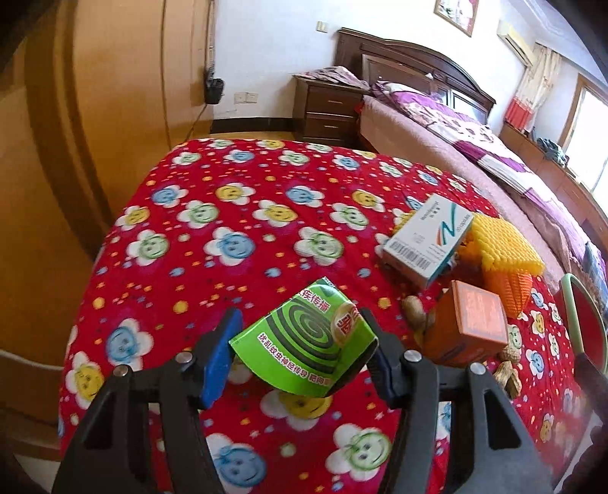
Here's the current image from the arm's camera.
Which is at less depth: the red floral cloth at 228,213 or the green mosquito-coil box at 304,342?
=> green mosquito-coil box
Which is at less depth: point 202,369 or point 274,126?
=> point 202,369
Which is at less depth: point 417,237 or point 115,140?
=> point 417,237
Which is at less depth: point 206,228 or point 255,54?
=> point 206,228
